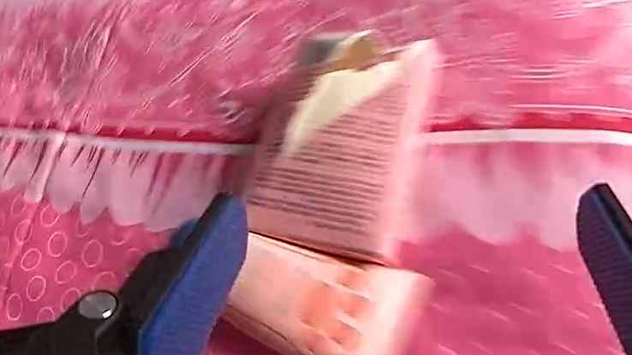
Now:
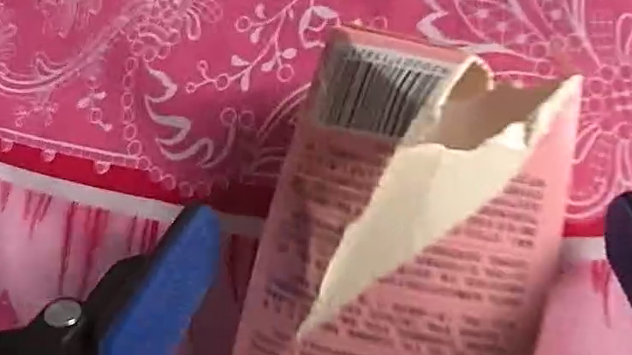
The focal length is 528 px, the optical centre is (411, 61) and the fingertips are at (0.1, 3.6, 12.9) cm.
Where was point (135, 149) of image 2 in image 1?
[205, 120]
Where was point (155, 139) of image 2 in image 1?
[217, 114]
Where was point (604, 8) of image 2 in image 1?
[469, 19]
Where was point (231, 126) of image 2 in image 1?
[261, 102]
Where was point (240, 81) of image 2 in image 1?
[266, 81]
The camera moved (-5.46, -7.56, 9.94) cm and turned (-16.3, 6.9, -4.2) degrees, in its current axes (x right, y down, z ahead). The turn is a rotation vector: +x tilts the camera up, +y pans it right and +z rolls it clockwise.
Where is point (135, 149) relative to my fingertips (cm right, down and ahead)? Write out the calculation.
In image 1: (205, 120)
Lens distortion: large, but it mostly cancels out here
With the camera's turn undone = (205, 120) rotated by (16.3, -6.9, 4.2) degrees = (126, -51)
Shift in y = -51 − 149 = -200 px
Pixels from centre = -51 − 61 = -112 px
Depth = (focal length × move down − pixels from centre × move ahead) / shift = (528 × (-7.56) − (-112) × 9.94) / (-200) = (-3991.68 − (-1113.28)) / (-200) = -2878.4 / (-200) = 14.4 cm
Right of the camera ≈ -8.4 cm
Down from the camera ≈ 2.7 cm
Offset = (right, down, depth) − fingertips = (-8.4, 2.7, 14.4) − (0.1, 3.6, 12.9) = (-8.5, -0.9, 1.5) cm
Between the fingers? no
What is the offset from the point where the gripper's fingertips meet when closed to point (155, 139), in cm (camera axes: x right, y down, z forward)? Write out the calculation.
In image 1: (217, 114)
Lens distortion: large, but it mostly cancels out here
With the camera's turn undone = (217, 114) rotated by (16.3, -6.9, 4.2) degrees = (139, -57)
Shift in y = -57 − 139 = -196 px
Pixels from centre = -57 − 61 = -118 px
Depth = (focal length × move down − pixels from centre × move ahead) / shift = (528 × (-7.56) − (-118) × 9.94) / (-196) = (-3991.68 − (-1172.92)) / (-196) = -2818.76 / (-196) = 14.4 cm
Right of the camera ≈ -7.7 cm
Down from the camera ≈ 2.3 cm
Offset = (right, down, depth) − fingertips = (-7.7, 2.3, 14.4) − (0.1, 3.6, 12.9) = (-7.8, -1.3, 1.5) cm
Between the fingers? no
